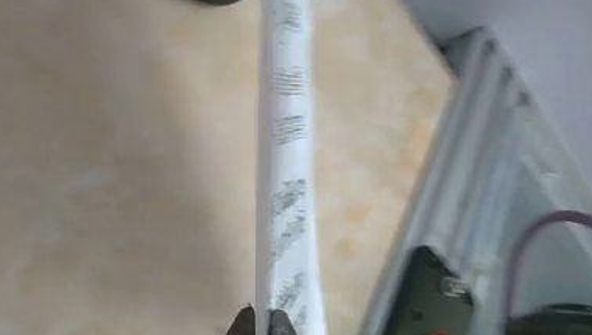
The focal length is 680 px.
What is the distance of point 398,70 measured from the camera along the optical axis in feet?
1.554

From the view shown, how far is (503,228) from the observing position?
0.523 meters

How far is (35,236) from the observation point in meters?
0.264

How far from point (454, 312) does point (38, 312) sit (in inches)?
11.04

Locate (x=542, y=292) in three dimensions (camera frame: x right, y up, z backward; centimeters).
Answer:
(20.0, -10.2, -55.0)

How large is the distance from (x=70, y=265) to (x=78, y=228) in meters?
0.016

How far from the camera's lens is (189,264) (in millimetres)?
314

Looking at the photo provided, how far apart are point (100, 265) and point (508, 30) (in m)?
0.410

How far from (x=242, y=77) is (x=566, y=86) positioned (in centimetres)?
33.3

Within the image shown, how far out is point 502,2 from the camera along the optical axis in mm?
549

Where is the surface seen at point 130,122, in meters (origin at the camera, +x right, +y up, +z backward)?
(-0.076, 0.020, -0.309)

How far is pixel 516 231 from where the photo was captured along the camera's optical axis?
0.536 meters

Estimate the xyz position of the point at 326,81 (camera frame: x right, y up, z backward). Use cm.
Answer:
(1.7, 5.0, -41.4)

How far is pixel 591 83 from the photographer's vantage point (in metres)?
0.569

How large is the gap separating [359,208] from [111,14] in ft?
0.601

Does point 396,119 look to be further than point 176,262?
Yes

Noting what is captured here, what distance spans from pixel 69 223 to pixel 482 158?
0.343 metres

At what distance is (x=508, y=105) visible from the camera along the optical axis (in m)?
0.573

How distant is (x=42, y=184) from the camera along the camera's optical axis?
271mm

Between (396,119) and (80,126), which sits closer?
(80,126)
